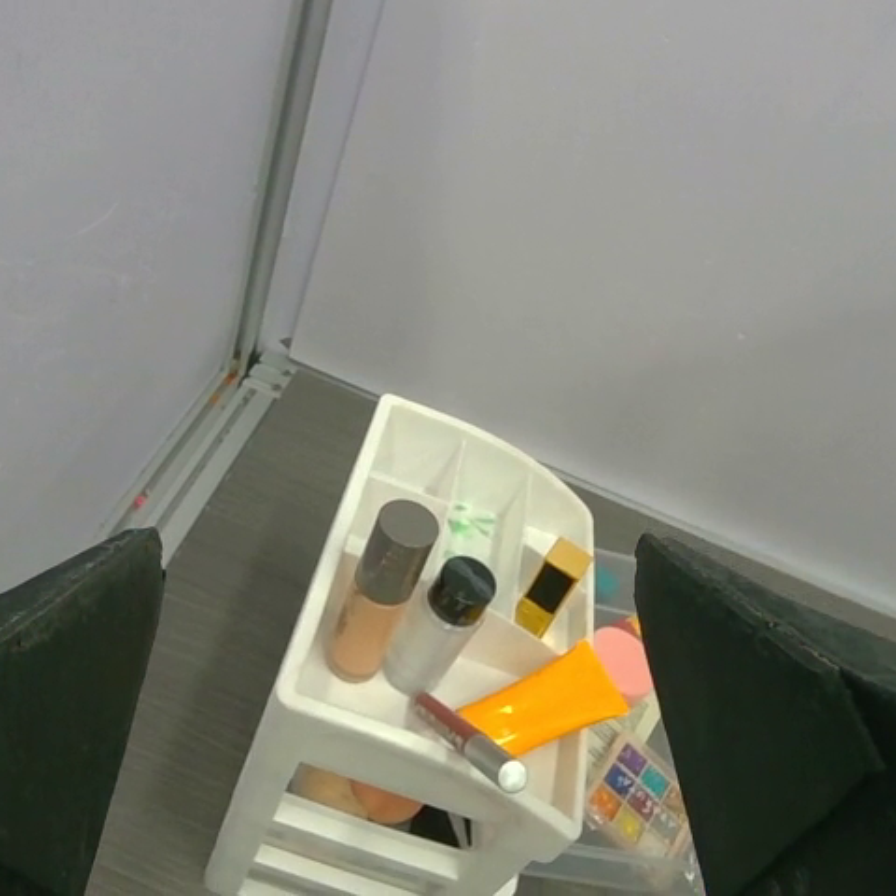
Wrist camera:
Input: If the hand keeps moving straight where it points, how far until the fingertips are level with the palette, in cm?
Output: Approximately 7.9cm.
Input: Operator question: is the palette to the gripper's left in this view? Answer yes or no.
Output: No
